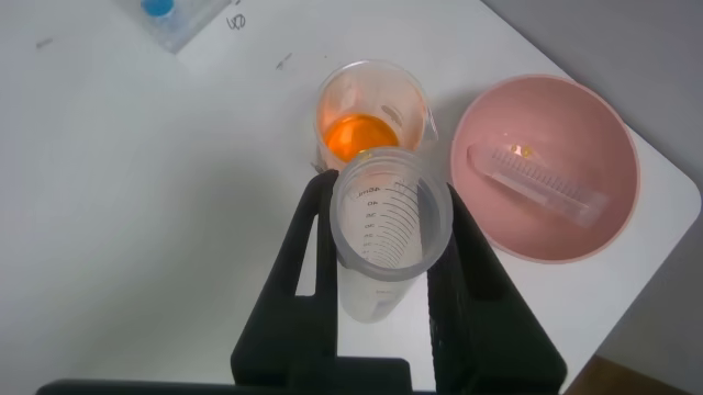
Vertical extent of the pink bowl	73 millimeters
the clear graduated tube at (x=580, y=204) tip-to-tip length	119 millimeters
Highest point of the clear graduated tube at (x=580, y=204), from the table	52 millimeters
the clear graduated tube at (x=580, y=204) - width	33 millimeters
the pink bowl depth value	310 millimeters
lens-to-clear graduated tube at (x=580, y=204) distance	304 millimeters
